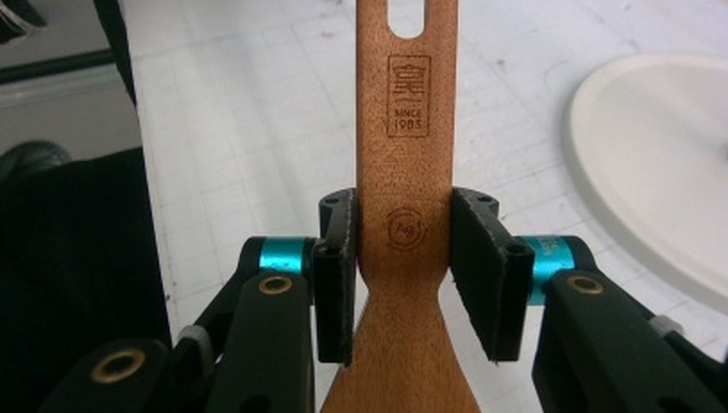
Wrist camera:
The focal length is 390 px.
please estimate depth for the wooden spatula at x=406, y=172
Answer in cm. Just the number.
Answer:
9
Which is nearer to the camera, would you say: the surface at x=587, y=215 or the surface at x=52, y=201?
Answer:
surface at x=587, y=215
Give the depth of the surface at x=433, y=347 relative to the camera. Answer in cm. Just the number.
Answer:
9
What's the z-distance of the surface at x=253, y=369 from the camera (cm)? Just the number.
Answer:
5
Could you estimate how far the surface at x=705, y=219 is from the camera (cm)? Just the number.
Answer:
21
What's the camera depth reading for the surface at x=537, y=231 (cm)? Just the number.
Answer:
21
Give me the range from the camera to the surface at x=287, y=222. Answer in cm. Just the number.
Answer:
21
